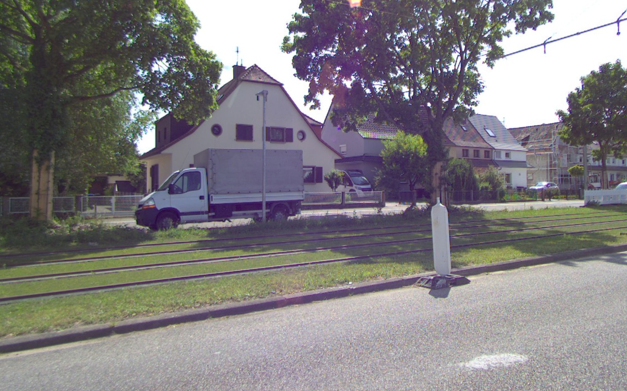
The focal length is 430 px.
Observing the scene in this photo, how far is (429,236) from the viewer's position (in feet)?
22.3

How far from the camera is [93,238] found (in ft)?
38.0

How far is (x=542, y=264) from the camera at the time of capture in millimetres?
7928

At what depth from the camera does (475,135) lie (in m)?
50.9

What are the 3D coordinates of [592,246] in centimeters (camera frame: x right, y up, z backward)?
(635, -111, -956)

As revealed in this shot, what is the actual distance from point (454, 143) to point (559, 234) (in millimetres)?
37036

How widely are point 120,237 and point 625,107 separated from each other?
99.7 feet

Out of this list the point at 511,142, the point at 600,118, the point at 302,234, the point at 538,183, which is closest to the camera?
the point at 302,234

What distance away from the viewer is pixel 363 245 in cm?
1026

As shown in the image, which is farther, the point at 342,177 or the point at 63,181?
the point at 342,177

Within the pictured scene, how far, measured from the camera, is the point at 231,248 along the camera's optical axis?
33.3 feet

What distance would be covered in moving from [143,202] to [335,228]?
6358mm

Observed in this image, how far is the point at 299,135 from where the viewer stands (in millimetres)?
33435

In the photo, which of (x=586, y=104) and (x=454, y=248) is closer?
(x=454, y=248)

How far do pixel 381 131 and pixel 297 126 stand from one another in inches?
508

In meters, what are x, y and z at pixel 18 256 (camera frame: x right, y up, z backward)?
(-6.20, -1.23, -9.23)

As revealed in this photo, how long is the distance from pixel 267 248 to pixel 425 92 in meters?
13.9

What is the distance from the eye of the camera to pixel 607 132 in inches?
1086

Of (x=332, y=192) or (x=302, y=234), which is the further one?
(x=332, y=192)

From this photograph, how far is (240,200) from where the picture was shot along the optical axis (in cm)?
1552

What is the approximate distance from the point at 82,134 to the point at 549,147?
5398cm

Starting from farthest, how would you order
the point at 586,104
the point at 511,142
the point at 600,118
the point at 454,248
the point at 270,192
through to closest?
the point at 511,142
the point at 600,118
the point at 586,104
the point at 270,192
the point at 454,248

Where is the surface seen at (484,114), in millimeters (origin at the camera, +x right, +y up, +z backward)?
(23071, 10551, -56066)
